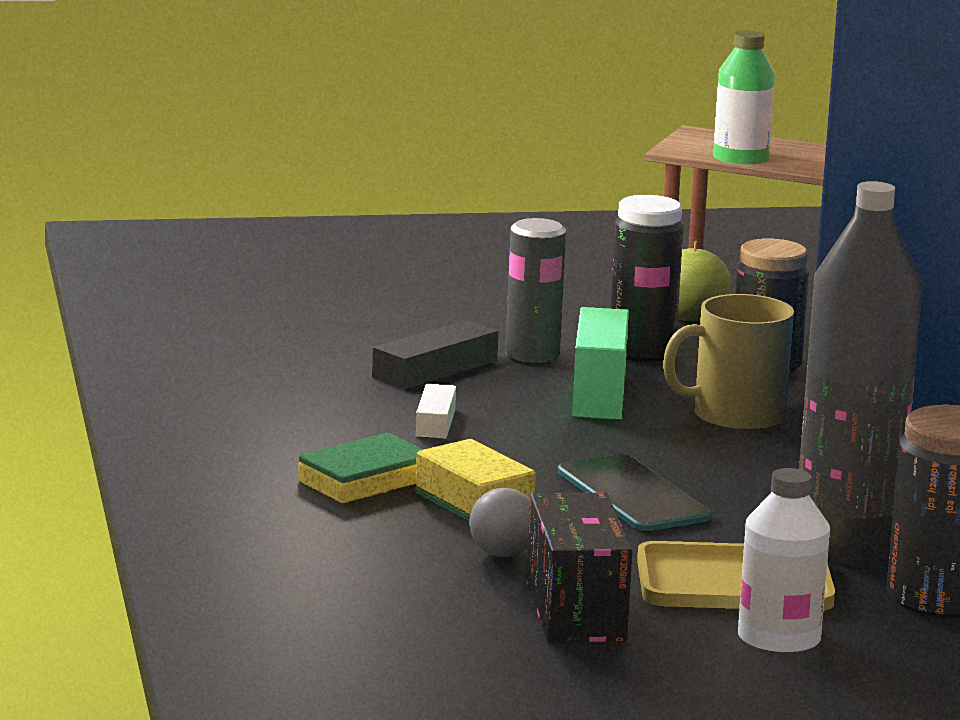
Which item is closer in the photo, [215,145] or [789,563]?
[789,563]

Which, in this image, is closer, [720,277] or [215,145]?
[720,277]

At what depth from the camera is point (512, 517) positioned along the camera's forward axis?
2550 millimetres

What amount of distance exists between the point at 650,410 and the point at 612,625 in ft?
1.721

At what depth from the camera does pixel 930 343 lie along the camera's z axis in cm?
270.9

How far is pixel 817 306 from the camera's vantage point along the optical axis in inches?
100.58

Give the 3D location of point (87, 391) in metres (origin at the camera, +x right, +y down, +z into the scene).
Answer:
(-0.363, 0.029, 2.913)

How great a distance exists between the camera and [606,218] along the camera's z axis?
3.502m

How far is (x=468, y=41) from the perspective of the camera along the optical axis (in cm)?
687.8

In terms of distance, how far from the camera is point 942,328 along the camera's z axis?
8.867 ft

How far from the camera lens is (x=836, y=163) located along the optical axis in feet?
8.761

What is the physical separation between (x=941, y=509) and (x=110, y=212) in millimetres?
3288

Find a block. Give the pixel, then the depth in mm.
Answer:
(434, 354), 2970 mm

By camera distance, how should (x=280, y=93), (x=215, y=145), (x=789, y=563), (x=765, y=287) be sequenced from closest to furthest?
1. (x=789, y=563)
2. (x=765, y=287)
3. (x=215, y=145)
4. (x=280, y=93)

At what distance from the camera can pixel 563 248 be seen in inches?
118.29

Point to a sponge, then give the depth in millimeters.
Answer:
(360, 467), 2690 millimeters

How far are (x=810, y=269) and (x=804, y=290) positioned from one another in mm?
347

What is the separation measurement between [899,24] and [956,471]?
405 mm

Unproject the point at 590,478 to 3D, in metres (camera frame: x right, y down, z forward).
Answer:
(0.096, 0.103, 2.733)
